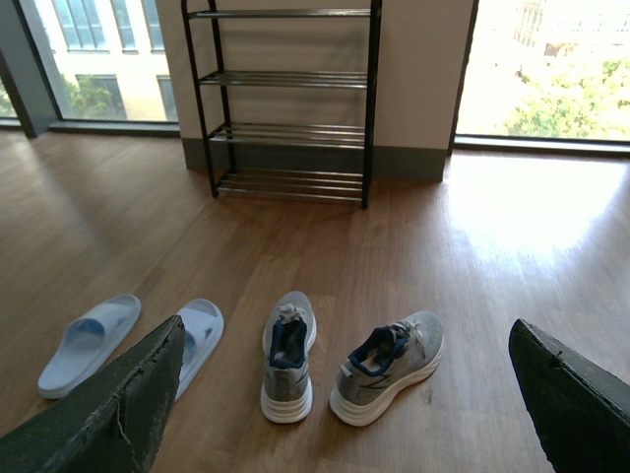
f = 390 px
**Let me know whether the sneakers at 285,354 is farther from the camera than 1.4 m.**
No.

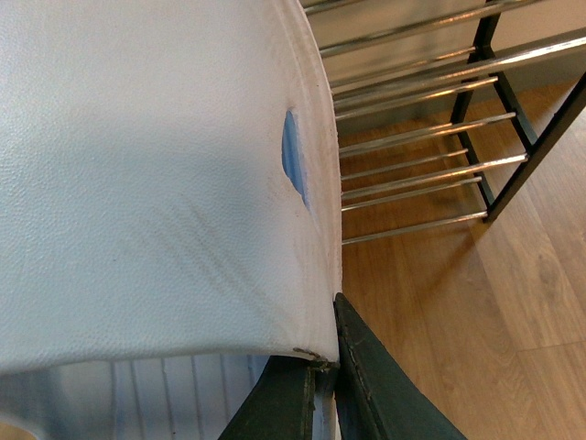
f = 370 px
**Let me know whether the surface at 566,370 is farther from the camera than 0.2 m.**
Yes.

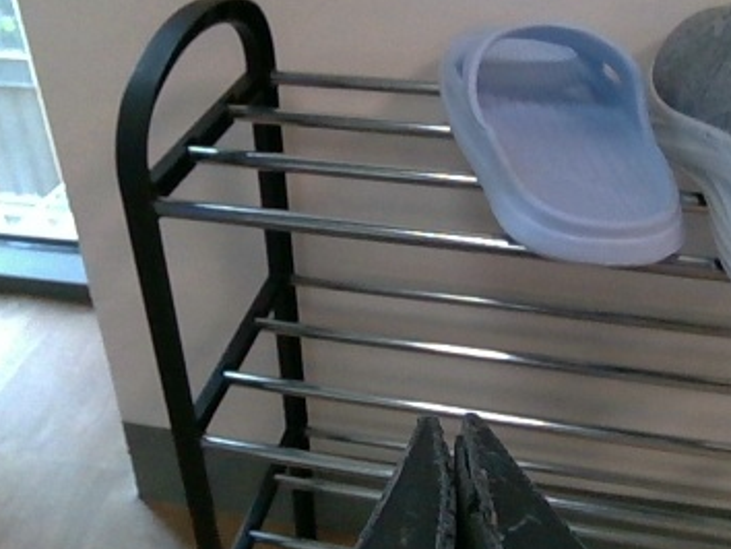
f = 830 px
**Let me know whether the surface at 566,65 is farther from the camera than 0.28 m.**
Yes.

